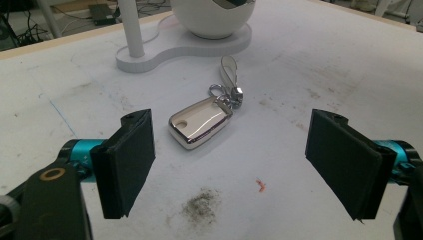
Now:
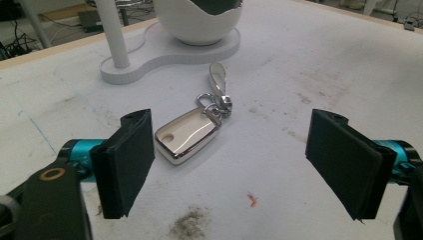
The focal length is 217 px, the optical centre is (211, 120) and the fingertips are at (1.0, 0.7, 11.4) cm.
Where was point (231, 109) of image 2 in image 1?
[242, 101]
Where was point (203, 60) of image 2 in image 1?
[215, 53]
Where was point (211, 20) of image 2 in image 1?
[225, 14]
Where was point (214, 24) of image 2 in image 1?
[228, 18]
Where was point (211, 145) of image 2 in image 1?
[223, 133]
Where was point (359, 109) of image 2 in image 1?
[367, 106]
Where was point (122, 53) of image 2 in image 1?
[137, 43]
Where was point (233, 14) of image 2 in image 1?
[246, 9]
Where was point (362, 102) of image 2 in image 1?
[371, 100]
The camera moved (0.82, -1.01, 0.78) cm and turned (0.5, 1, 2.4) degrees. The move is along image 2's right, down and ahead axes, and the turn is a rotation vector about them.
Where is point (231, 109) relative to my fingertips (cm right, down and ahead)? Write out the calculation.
Match in image 1: (242, 101)
Lens distortion: small
Corrected for the turn = (242, 101) rotated by (-0.5, -1, -2.4) degrees = (237, 102)
Shift in y = 102 - 109 = -7 px, too small to triangulate
Depth ≈ 26.0 cm
Right of the camera = (x - centre x) · depth / focal length = (231 - 211) · 26.0 / 217 = 2.4 cm
Down from the camera = (y - centre y) · depth / focal length = (109 - 120) · 26.0 / 217 = -1.3 cm
From the fingertips = (right, down, depth) - fingertips = (2.4, -1.3, 26.0) - (1.0, 0.7, 11.4) = (1.4, -2.0, 14.6) cm
Would the fingertips close on that exact spot? no
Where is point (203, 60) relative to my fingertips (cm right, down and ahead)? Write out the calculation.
Match in image 1: (215, 53)
Lens distortion: small
Corrected for the turn = (215, 53) rotated by (-0.5, -1, -2.4) degrees = (208, 55)
Shift in x = 208 - 203 = 5 px, too small to triangulate
Depth ≈ 33.2 cm
Right of the camera = (x - centre x) · depth / focal length = (203 - 211) · 33.2 / 217 = -1.2 cm
Down from the camera = (y - centre y) · depth / focal length = (60 - 120) · 33.2 / 217 = -9.2 cm
From the fingertips = (right, down, depth) - fingertips = (-1.2, -9.2, 33.2) - (1.0, 0.7, 11.4) = (-2.2, -9.9, 21.8) cm
Would the fingertips close on that exact spot? no
